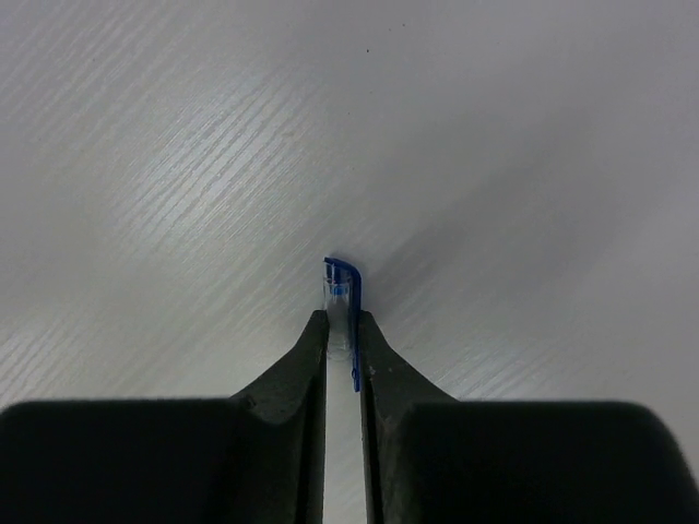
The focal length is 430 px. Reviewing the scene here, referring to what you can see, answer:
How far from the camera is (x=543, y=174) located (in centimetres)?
13.9

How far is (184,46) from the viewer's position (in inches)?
5.15

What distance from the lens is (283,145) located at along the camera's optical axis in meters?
0.138

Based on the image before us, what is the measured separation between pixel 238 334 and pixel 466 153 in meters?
0.100

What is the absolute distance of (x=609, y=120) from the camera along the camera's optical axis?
135 mm

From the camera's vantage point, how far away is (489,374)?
157 mm

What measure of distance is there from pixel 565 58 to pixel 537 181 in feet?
0.125

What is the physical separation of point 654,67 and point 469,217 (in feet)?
0.238

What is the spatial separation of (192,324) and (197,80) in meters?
0.082

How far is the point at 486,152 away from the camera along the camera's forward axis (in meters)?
0.138

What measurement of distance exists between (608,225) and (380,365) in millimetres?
100

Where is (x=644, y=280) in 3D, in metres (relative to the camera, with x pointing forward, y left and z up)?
(0.148, -0.104, -0.006)

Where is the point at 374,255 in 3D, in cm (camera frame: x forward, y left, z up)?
(14.6, -0.9, 0.2)

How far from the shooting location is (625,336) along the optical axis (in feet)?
0.502

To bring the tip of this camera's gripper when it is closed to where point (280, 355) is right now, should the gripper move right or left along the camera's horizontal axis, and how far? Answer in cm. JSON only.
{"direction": "left", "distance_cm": 2.3}

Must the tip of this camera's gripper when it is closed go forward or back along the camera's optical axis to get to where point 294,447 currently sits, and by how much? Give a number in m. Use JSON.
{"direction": "back", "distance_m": 0.090}

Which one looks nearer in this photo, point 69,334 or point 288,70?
point 288,70

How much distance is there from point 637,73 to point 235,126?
12.7 cm

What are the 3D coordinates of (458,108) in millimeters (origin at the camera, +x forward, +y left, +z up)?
(135, -35, 49)

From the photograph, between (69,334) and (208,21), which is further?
(69,334)

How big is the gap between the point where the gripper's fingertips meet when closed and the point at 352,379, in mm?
24

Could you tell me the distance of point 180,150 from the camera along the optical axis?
138mm

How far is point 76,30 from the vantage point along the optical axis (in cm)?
13.0

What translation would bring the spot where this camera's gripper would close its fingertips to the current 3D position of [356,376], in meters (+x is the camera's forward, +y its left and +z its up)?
(0.006, -0.005, -0.020)
